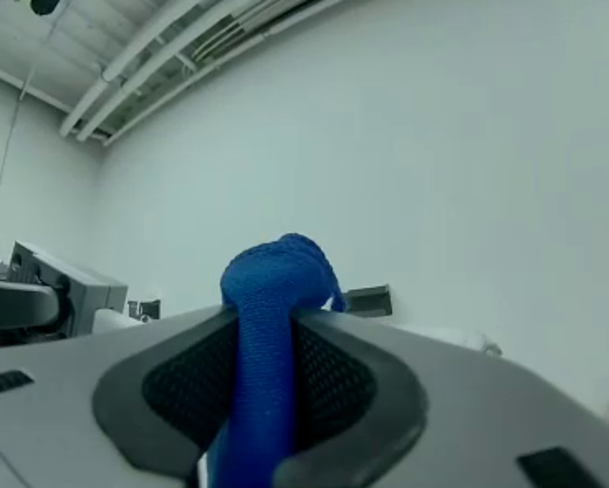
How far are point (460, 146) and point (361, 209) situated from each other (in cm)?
40.9

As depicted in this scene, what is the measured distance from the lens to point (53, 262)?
0.130 meters

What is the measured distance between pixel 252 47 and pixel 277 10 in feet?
0.931

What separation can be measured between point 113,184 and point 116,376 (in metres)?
2.355

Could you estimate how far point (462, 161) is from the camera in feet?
2.453

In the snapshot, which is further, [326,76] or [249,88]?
[249,88]

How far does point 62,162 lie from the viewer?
1549 mm

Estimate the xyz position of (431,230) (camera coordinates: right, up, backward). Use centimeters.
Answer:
(40.7, 3.0, -78.1)

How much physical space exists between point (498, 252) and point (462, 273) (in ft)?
0.421

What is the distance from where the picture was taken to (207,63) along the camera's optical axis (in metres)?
1.271

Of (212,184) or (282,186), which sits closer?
(282,186)

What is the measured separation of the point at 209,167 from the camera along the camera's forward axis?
4.044 ft

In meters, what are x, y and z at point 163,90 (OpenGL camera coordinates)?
(-1.153, 1.224, -1.574)

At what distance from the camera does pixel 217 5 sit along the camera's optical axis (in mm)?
897

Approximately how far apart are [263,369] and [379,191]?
84.9 centimetres

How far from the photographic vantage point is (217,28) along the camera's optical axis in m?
1.166

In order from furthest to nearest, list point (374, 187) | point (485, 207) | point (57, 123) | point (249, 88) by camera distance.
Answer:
point (57, 123) > point (249, 88) > point (374, 187) > point (485, 207)

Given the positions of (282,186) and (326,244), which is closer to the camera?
(326,244)

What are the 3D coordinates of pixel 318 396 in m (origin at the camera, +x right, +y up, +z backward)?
(0.006, -0.057, -0.092)

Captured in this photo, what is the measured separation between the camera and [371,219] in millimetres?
866

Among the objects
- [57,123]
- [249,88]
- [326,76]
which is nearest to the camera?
[326,76]

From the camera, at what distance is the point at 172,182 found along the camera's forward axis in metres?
1.351

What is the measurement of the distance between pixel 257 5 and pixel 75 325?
1634 millimetres
